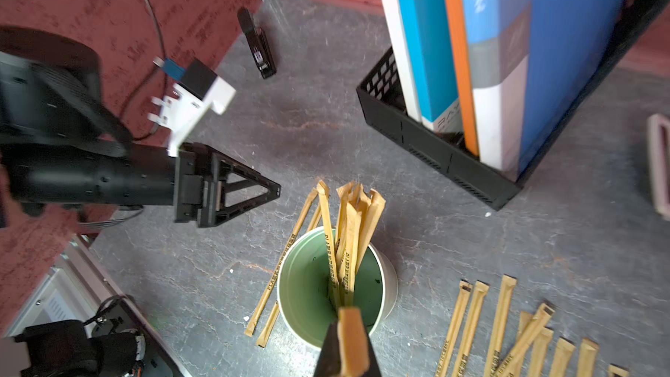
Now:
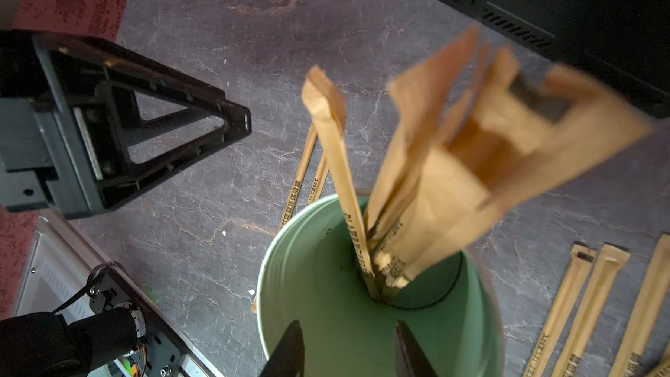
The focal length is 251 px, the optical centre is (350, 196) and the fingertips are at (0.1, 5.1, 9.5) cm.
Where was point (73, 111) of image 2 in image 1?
[218, 182]
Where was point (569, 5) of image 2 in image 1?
[442, 154]
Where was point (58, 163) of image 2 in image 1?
[205, 202]
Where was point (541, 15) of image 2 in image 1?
[433, 155]
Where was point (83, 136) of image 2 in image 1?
[218, 192]
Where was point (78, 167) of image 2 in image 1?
[211, 204]
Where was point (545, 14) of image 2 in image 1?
[435, 155]
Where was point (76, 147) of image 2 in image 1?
[214, 196]
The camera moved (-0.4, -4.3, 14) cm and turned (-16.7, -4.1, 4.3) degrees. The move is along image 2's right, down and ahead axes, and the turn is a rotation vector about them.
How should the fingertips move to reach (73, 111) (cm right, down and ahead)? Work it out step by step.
Same point in image 1: (218, 182)
Lens distortion: small
Corrected for the turn = (218, 182) rotated by (16.7, 4.1, -4.3) degrees = (230, 117)
Shift in x = 230 − 73 = 157 px
Pixels from centre = 230 − 350 = -120 px
Depth = (focal length × move right − pixels from centre × move ahead) / shift = (251 × (-0.4) − (-120) × 14) / 157 = (-100.4 − (-1680)) / 157 = 1579.6 / 157 = 10.1 cm
Right of the camera ≈ -11.2 cm
Down from the camera ≈ -3.2 cm
From the fingertips = (right, down, depth) − fingertips = (-11.2, -3.2, 10.1) − (0.1, 5.1, 9.5) = (-11.3, -8.3, 0.6) cm
Between the fingers? no
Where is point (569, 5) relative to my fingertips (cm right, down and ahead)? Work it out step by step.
Same point in image 1: (442, 154)
Lens distortion: small
Corrected for the turn = (442, 154) rotated by (16.7, 4.1, -4.3) degrees = (467, 61)
Shift in x = 467 − 569 = -102 px
Pixels from centre = 467 − 350 = 117 px
Depth = (focal length × move right − pixels from centre × move ahead) / shift = (251 × (-0.4) − 117 × 14) / (-102) = (-100.4 − 1638) / (-102) = -1738.4 / (-102) = 17.0 cm
Right of the camera ≈ 15.0 cm
Down from the camera ≈ -12.1 cm
From the fingertips = (right, down, depth) − fingertips = (15.0, -12.1, 17.0) − (0.1, 5.1, 9.5) = (14.9, -17.2, 7.5) cm
Between the fingers? no
